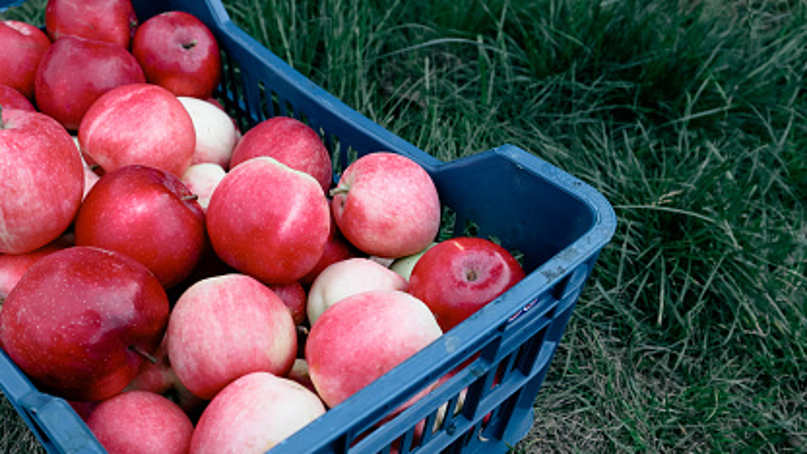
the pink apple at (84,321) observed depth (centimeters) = 43.3
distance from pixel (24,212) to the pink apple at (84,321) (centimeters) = 7.9
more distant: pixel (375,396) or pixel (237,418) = pixel (237,418)
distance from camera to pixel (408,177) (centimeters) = 51.9
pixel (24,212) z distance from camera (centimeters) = 47.3
